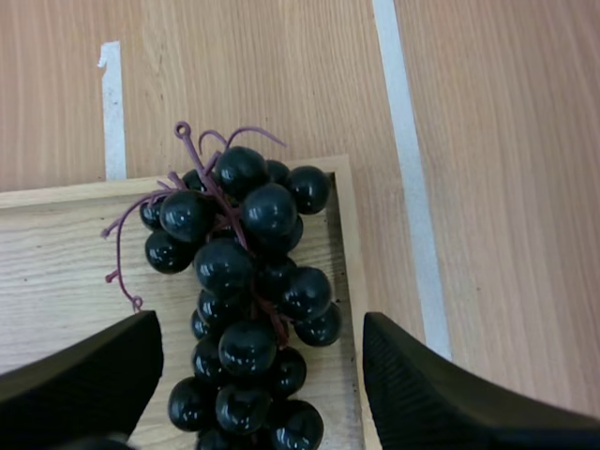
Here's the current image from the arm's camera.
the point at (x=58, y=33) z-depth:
21.8cm.
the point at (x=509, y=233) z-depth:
18.9cm.
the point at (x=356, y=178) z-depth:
19.7cm.
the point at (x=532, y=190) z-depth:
19.1cm.
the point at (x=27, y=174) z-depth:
20.9cm.
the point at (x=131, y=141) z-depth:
20.7cm.
